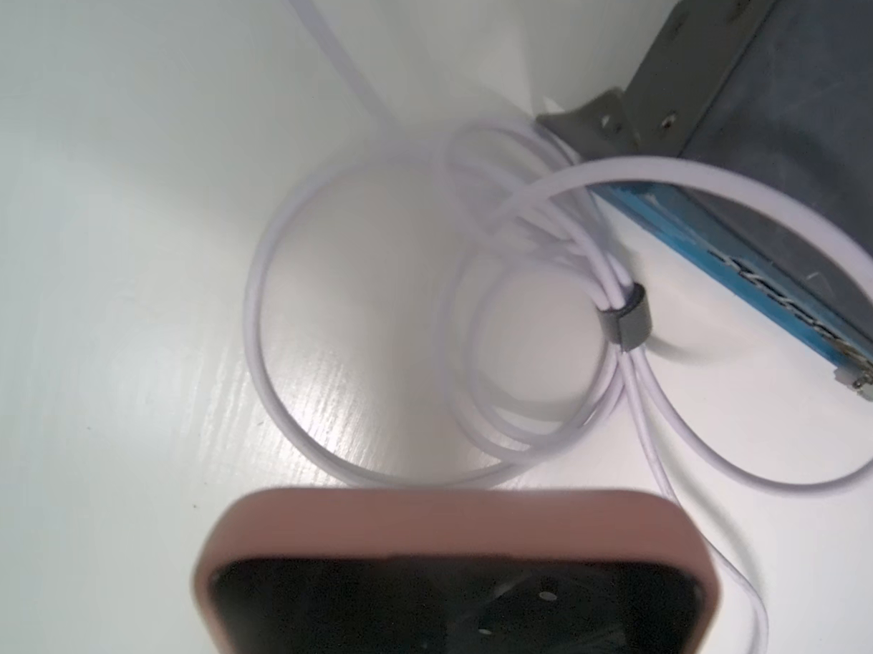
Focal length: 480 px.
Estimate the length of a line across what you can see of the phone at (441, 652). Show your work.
Actual size ≈ 7.1 cm
Opposite edges: (220, 652), (694, 652)
Apparent size = 694 - 220 = 474 px
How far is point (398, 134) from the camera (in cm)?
13.0
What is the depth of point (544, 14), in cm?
12.3
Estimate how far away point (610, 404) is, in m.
0.172
